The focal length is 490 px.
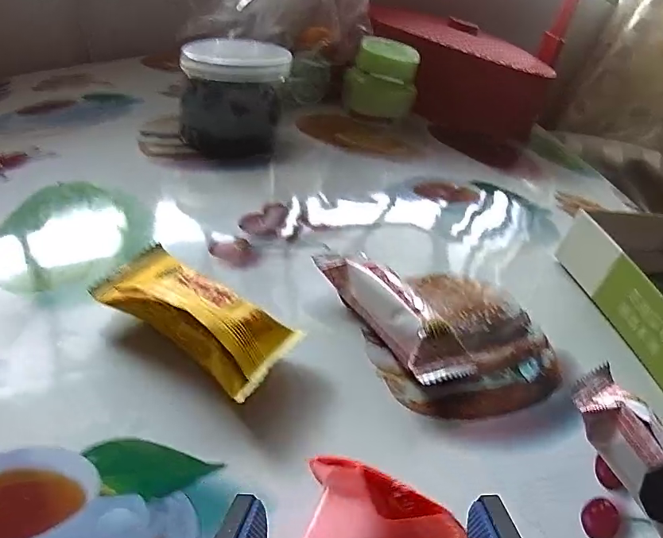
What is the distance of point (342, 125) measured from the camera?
1.201 feet

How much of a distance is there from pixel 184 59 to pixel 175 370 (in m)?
0.202

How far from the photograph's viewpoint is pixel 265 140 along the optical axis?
12.41 inches

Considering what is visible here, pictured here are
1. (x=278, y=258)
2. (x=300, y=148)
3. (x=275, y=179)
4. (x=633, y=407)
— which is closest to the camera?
(x=633, y=407)

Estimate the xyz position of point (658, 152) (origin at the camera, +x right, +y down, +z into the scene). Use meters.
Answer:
(0.489, -0.211, 0.619)

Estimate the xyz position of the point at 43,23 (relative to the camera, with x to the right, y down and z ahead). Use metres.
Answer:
(-0.297, -0.278, 0.402)

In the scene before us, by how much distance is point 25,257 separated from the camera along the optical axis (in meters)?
0.198

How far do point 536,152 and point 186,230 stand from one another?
0.345m

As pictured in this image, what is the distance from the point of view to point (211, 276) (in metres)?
0.207

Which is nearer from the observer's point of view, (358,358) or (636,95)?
(358,358)

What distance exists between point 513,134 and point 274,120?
0.252 metres

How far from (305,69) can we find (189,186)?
0.172 m

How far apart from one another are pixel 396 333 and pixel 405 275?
2.19 inches

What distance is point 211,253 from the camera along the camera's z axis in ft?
0.718

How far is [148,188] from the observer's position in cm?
25.4

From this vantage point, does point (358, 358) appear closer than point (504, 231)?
Yes

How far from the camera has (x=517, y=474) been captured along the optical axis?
15.6 centimetres

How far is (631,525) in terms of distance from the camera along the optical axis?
145mm

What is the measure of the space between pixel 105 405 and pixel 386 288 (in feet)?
0.374

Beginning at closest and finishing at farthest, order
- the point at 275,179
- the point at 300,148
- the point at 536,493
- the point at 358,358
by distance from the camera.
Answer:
1. the point at 536,493
2. the point at 358,358
3. the point at 275,179
4. the point at 300,148

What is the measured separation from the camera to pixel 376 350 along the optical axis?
7.52 inches

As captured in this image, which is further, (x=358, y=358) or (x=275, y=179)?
(x=275, y=179)

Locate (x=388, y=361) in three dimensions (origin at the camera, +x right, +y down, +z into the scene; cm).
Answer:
(2.2, 3.6, 18.8)
